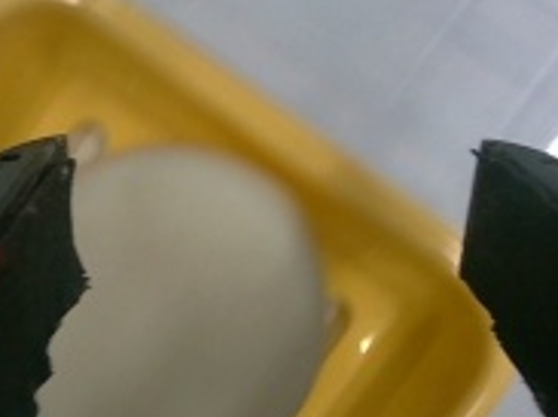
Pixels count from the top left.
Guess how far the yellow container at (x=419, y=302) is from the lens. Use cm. 16.5 centimeters
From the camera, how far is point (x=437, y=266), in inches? 5.7 inches
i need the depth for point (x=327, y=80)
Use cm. 16.4 centimeters
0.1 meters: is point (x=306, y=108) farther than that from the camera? Yep
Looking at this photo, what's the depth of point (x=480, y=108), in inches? 6.5 inches
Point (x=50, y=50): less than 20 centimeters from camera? Yep
